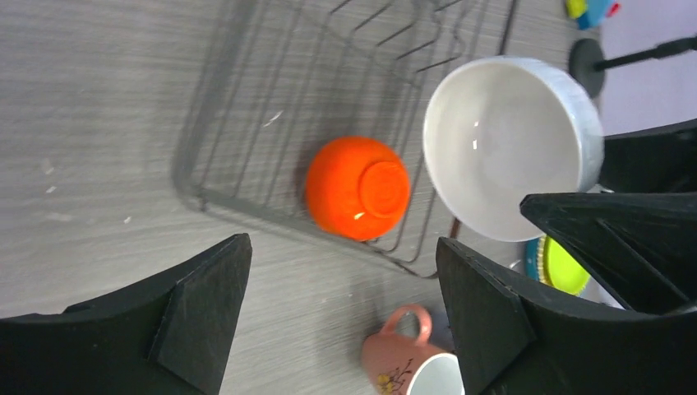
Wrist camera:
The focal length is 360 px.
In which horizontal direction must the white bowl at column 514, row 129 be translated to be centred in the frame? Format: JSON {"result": "left"}
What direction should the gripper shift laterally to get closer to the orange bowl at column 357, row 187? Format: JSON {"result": "right"}
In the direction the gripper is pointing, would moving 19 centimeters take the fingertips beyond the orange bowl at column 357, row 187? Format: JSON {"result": true}
